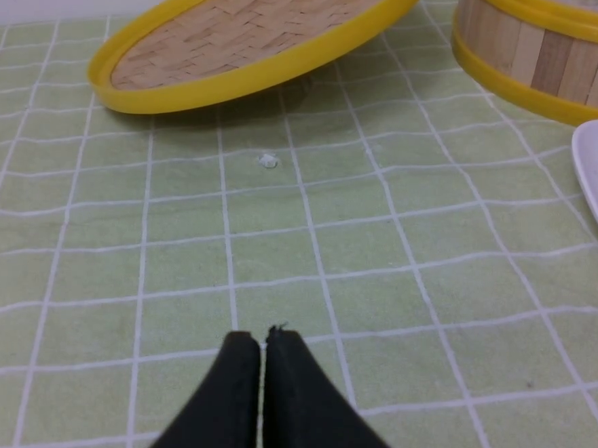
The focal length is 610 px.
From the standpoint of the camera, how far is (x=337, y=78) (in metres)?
0.474

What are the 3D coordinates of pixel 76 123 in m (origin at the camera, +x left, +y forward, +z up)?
(0.163, 0.439, 0.074)

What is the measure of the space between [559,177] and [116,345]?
26.9cm

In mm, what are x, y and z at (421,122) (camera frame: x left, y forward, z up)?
(-82, 425, 69)

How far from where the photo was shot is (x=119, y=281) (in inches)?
12.54

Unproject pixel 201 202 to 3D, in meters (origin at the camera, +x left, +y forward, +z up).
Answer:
(0.059, 0.367, 0.013)

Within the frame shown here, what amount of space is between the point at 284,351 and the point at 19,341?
0.231 meters

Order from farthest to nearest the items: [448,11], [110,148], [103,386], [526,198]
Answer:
[448,11] > [110,148] > [526,198] > [103,386]

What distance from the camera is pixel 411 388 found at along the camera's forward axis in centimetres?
27.0

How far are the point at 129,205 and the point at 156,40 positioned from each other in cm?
22.0

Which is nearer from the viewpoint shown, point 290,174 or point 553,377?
point 553,377

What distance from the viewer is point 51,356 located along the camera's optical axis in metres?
0.283

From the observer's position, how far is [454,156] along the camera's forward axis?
395 millimetres

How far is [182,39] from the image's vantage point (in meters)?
0.519

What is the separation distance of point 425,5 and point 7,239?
1.358 ft

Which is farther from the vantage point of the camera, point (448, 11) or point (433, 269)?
point (448, 11)

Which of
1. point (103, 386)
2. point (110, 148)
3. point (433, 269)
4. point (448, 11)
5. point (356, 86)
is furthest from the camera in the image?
point (448, 11)

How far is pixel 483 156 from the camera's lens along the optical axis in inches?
15.49

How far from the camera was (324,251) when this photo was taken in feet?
1.095

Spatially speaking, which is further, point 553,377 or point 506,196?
point 506,196

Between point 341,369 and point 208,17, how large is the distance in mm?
374

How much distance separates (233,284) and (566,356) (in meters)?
0.157

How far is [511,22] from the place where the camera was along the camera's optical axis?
16.27 inches
